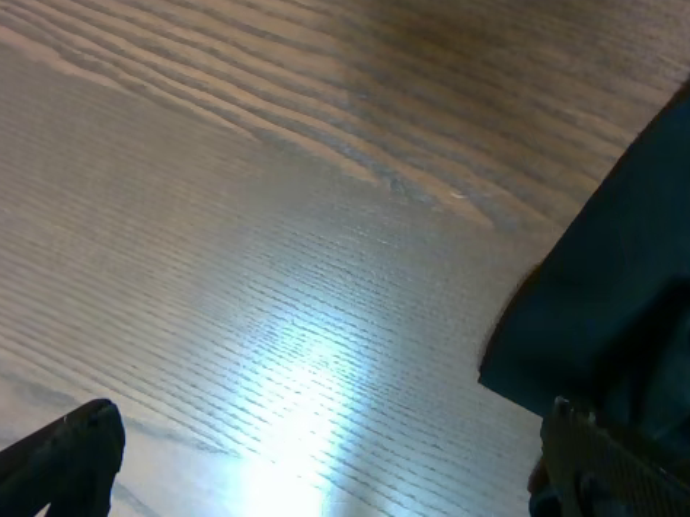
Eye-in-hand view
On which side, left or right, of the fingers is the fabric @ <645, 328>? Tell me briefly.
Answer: Right, no doubt.
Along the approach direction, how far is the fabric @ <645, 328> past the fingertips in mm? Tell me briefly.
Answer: 135 mm.
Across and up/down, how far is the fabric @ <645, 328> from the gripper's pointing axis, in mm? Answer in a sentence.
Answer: The gripper should go 165 mm to the right and 71 mm down.
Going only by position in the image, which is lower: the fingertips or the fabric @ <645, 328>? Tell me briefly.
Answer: The fingertips are lower in the image.
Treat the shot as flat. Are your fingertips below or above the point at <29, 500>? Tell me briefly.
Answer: In the shot, the fingertips are above the point at <29, 500>.
